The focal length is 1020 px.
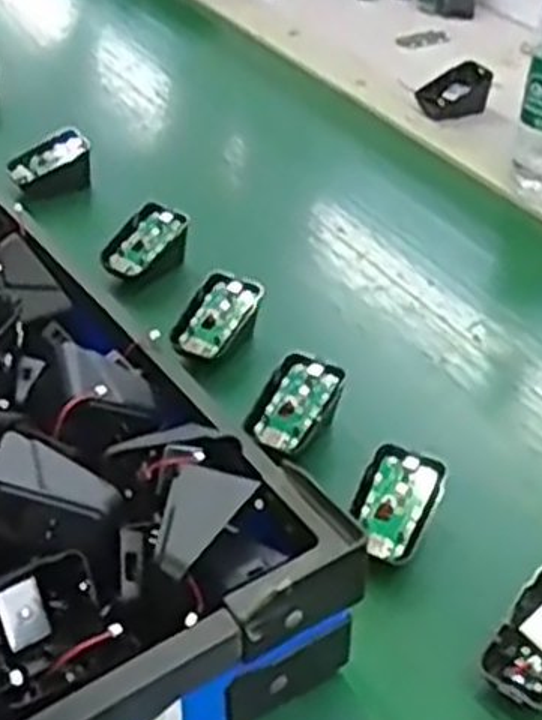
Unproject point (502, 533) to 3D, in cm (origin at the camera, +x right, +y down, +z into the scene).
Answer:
(13.3, 10.0, 58.6)

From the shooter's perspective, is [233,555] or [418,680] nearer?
[233,555]

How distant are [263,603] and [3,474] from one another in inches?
5.21

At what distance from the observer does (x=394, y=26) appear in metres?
1.233

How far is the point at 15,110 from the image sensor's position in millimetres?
1054

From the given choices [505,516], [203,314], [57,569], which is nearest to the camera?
[57,569]

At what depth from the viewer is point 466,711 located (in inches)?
19.89

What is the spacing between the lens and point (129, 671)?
15.97 inches

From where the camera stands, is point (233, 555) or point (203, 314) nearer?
point (233, 555)

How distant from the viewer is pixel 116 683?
402 millimetres

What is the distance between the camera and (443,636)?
1.762 ft

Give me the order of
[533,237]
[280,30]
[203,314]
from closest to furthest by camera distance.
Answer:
1. [203,314]
2. [533,237]
3. [280,30]

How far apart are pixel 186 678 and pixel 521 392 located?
1.170 ft

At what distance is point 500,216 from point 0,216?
443mm

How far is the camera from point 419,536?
57.1 centimetres

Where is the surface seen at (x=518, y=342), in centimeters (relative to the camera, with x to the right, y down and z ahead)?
(17.9, -1.2, 74.5)

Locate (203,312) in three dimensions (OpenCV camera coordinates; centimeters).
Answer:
(-4.7, -3.2, 70.1)

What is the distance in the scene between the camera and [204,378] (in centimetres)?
70.0

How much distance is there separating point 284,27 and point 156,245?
0.560m

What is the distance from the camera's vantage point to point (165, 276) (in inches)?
30.80

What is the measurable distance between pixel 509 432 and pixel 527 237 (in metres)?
0.272

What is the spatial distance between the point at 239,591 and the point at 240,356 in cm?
29.6

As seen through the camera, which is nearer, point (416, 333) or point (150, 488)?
point (150, 488)
